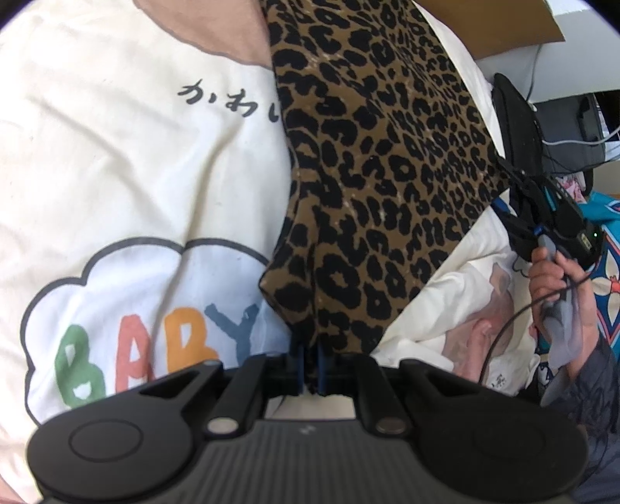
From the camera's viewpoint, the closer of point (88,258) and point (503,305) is point (88,258).
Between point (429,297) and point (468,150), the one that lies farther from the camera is point (468,150).
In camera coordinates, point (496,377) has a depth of 32cm.
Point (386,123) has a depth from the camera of 18cm.
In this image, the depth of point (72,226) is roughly 10cm.
